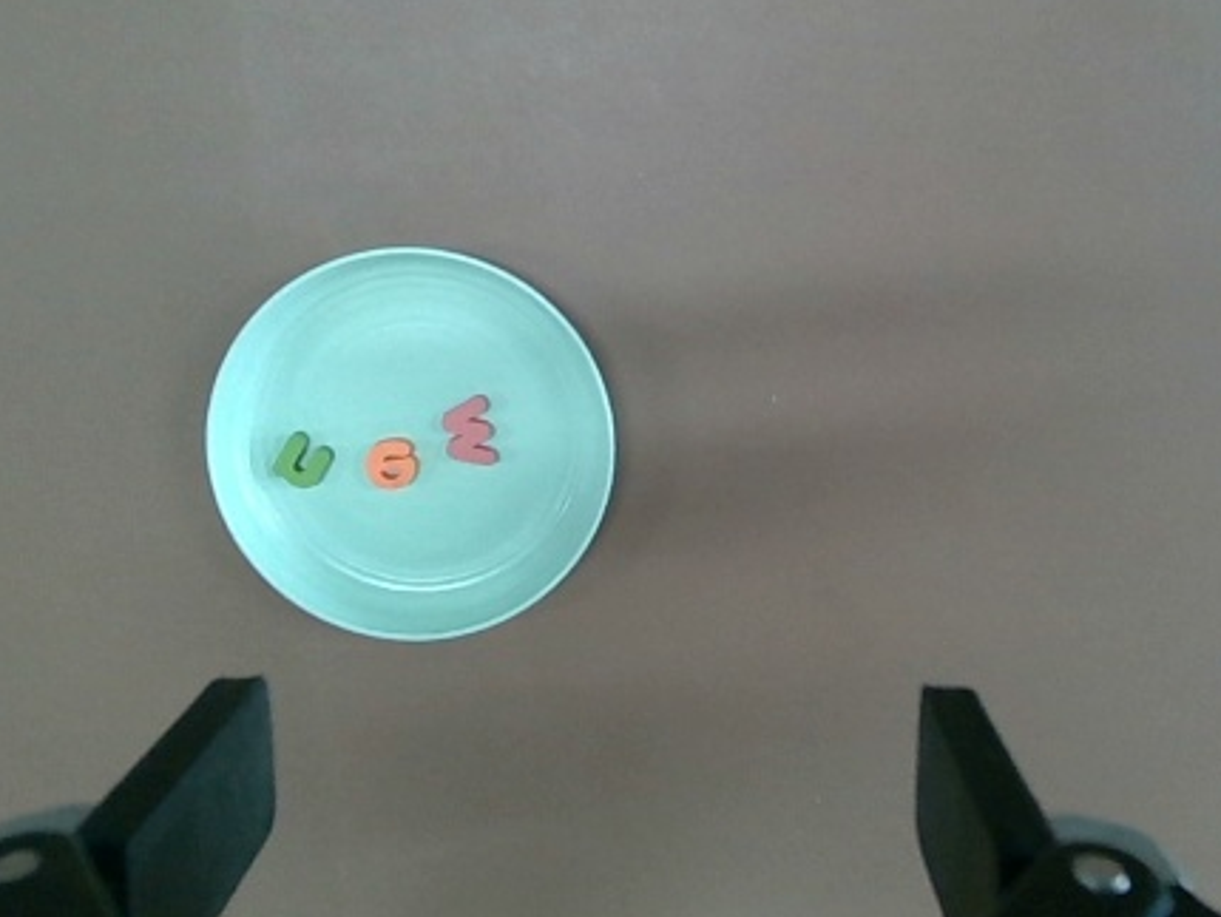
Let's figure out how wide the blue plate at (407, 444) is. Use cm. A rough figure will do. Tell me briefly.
I'd put it at 20 cm.
